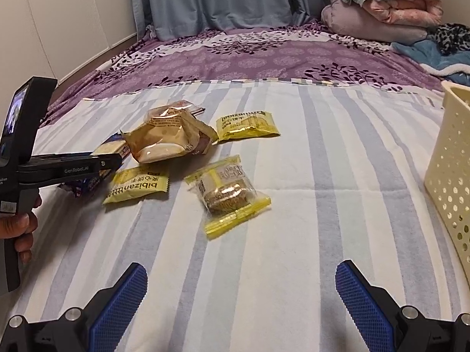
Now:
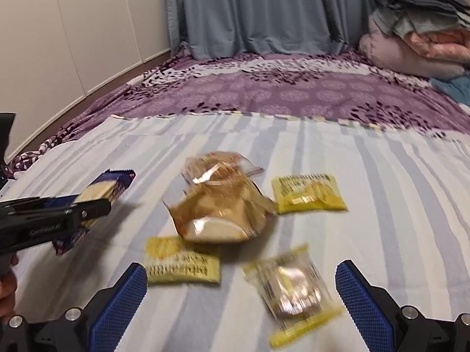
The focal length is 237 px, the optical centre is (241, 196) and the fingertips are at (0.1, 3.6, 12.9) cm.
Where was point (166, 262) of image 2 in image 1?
[125, 184]
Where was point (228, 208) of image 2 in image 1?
[172, 135]
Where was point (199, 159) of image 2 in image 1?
[154, 109]
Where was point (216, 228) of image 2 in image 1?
[162, 149]
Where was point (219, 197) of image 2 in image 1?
[165, 127]
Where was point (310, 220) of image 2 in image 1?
[245, 144]
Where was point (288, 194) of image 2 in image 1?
[226, 127]
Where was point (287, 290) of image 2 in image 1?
[217, 186]
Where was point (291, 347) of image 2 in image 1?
[225, 236]
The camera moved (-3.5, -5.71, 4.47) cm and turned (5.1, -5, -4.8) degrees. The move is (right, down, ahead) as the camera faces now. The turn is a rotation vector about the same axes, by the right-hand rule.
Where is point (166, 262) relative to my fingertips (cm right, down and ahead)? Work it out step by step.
Same point in image 1: (125, 184)
Lens distortion: too large to triangulate
Estimated depth ≈ 18.8 cm
Right of the camera ≈ -6.3 cm
Down from the camera ≈ 5.6 cm
From the fingertips = (right, down, depth) − fingertips = (-6.3, 5.6, 18.8) − (0.1, 3.6, 12.9) = (-6.4, 2.0, 5.9) cm
Between the fingers? no
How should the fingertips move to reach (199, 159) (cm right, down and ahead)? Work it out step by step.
Same point in image 1: (154, 109)
Lens distortion: too large to triangulate
Estimated depth ≈ 26.8 cm
Right of the camera = (x − centre x) × depth ÷ focal length = (199 − 241) × 26.8 ÷ 237 = -4.7 cm
Down from the camera = (y − centre y) × depth ÷ focal length = (159 − 196) × 26.8 ÷ 237 = -4.2 cm
From the fingertips = (right, down, depth) − fingertips = (-4.7, -4.2, 26.8) − (0.1, 3.6, 12.9) = (-4.8, -7.8, 13.9) cm
Between the fingers? no
